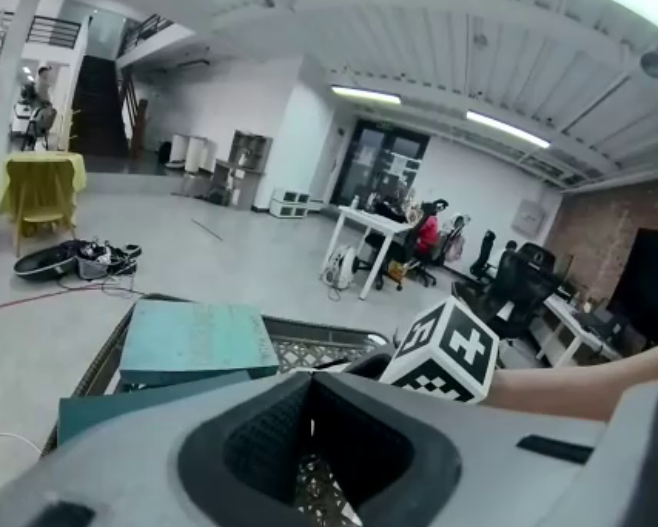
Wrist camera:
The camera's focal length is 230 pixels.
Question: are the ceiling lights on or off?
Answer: they're on

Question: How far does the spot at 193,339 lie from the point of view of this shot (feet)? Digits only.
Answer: 1.1

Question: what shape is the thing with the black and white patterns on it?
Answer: it's shaped like a cube.

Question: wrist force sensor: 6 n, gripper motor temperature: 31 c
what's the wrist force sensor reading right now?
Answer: 6 n

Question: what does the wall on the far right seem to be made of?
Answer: brick

